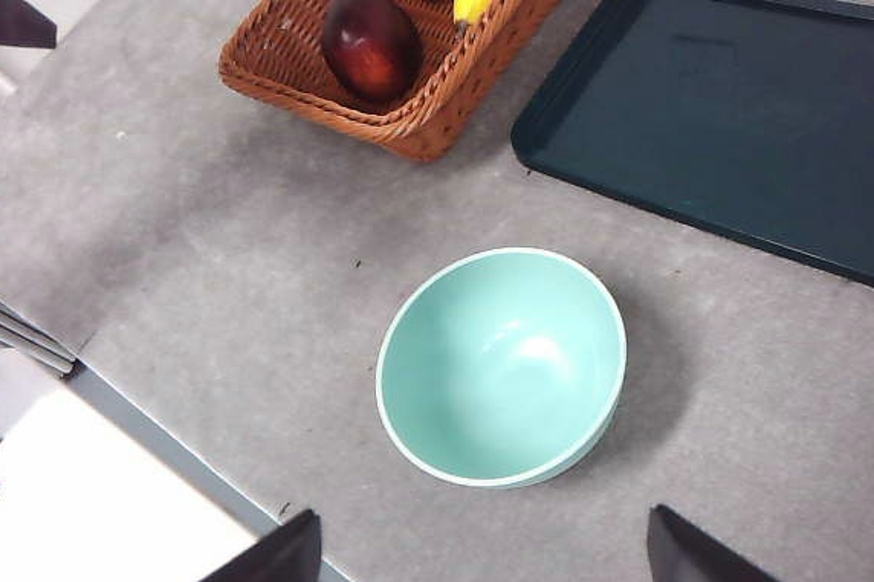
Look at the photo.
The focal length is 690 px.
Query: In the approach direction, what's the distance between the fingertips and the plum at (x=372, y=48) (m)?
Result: Close to 0.377 meters.
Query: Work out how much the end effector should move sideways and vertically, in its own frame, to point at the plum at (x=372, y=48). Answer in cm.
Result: It's 7.0 centimeters left and 10.1 centimeters up.
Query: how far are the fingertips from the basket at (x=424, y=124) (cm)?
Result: The gap is 32.1 centimeters.
